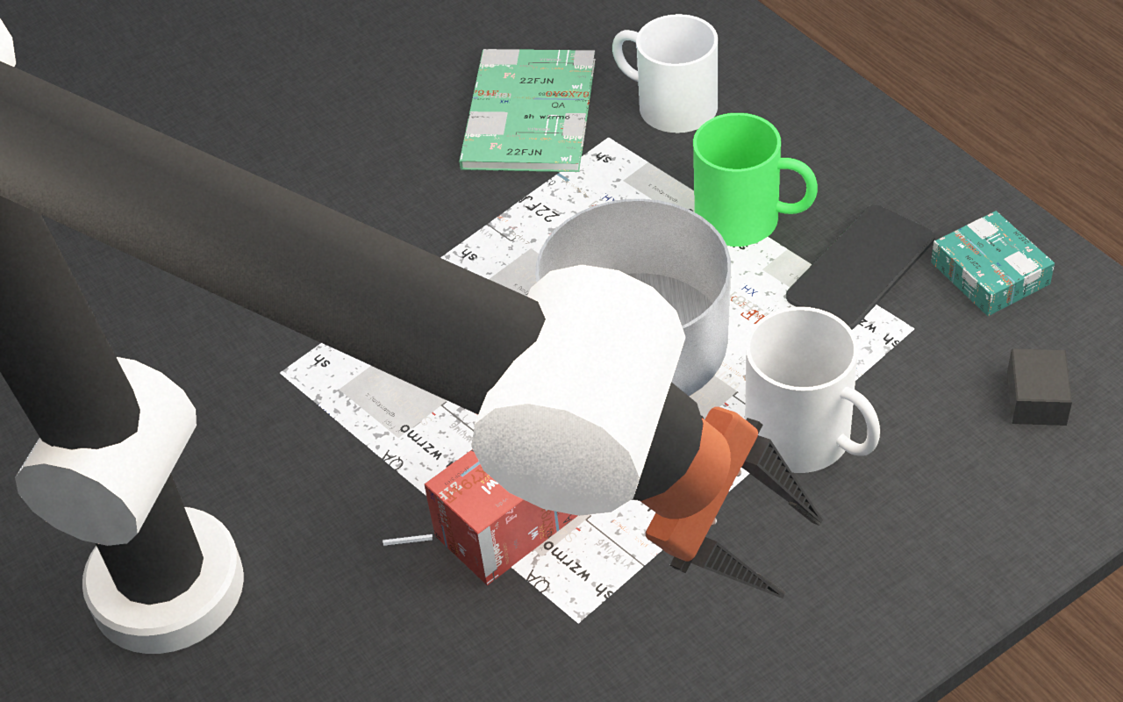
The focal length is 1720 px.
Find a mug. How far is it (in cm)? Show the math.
Pixel: (806, 411)
Opposite edges: (781, 310), (824, 467)
Span in pixels = sqrt((824 - 781)**2 + (467 - 310)**2) = 163 px
Actual span ~ 13.7 cm
Distance = focal length * actual span / span in pixels = 1720 * 13.7 / 163 = 144.6 cm
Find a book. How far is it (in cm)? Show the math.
Pixel: (529, 111)
Opposite edges: (470, 109), (587, 111)
Span in pixels = sqrt((587 - 470)**2 + (111 - 109)**2) = 117 px
Actual span ~ 12.1 cm
Distance = focal length * actual span / span in pixels = 1720 * 12.1 / 117 = 177.9 cm
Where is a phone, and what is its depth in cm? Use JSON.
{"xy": [861, 265], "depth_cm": 159.2}
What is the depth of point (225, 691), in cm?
134.9
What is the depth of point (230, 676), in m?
1.358
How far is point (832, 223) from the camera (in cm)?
164.3
